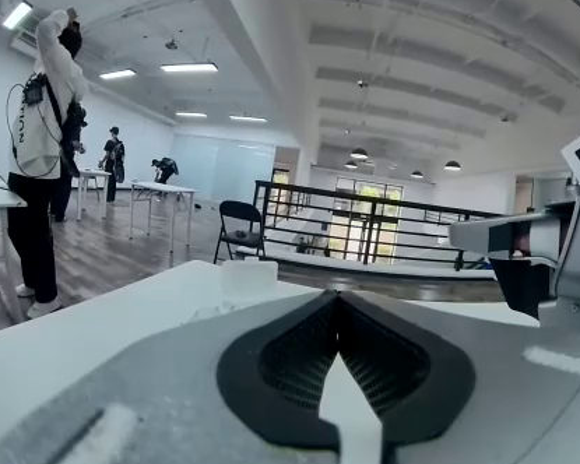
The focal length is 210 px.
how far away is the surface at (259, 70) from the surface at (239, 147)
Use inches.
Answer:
131.6 in or so.
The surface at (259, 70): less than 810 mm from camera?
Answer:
no
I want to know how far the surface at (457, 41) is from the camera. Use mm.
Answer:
I'd estimate 1652 mm.
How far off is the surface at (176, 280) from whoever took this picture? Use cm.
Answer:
It's about 48.1 cm away.
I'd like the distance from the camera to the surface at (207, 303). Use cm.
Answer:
About 42.8 cm from the camera.
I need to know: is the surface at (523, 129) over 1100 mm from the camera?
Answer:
yes
